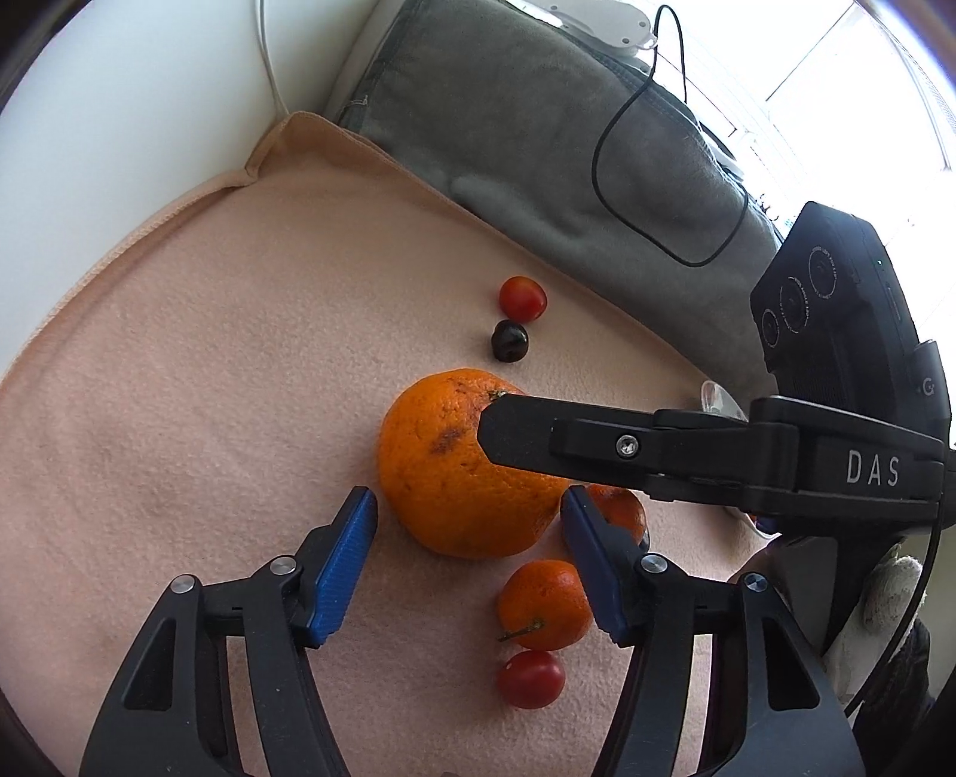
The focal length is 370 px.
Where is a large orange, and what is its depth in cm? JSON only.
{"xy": [463, 505], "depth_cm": 10.6}
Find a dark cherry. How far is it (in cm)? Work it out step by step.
Position in the image: (509, 341)
Endpoints: (509, 319), (509, 362)
Apparent span = 362 - 319 = 43 px
Actual span ≈ 2.5 cm
Depth = focal length * actual span / apparent span = 370 * 2.5 / 43 = 21.5 cm
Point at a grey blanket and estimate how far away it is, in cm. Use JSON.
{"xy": [483, 98], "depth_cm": 21.4}
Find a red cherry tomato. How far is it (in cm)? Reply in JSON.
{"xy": [532, 675], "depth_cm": 10.2}
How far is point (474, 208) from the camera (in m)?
0.28
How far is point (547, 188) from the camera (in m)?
0.26
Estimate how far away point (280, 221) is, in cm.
18.2
